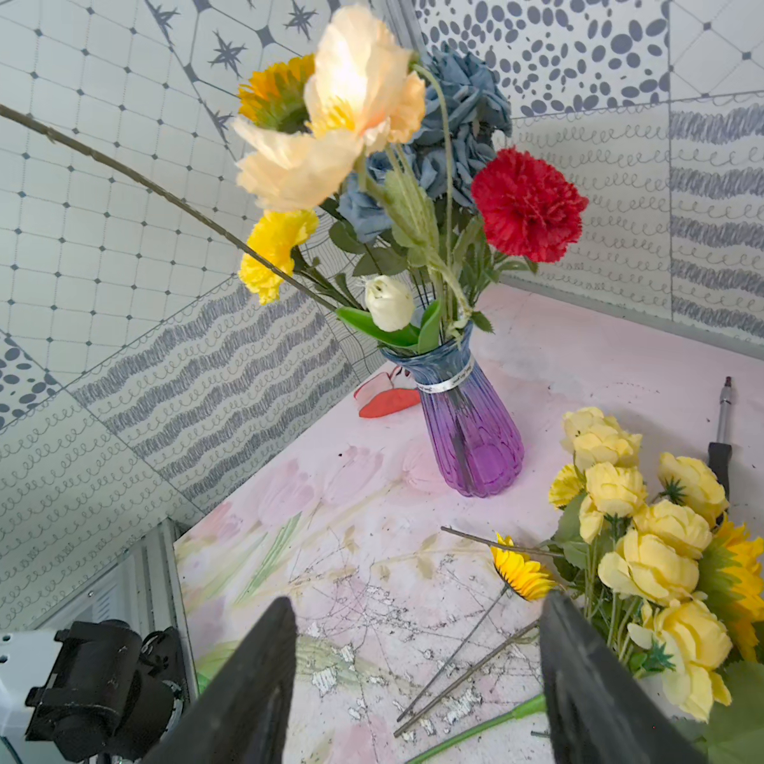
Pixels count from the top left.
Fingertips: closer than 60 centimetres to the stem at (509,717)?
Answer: yes
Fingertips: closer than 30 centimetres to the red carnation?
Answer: yes
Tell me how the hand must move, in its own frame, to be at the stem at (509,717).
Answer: right 7.8 centimetres, down 30.6 centimetres and forward 13.5 centimetres
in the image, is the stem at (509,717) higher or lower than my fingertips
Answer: lower
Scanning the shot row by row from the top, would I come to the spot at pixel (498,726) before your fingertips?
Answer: no
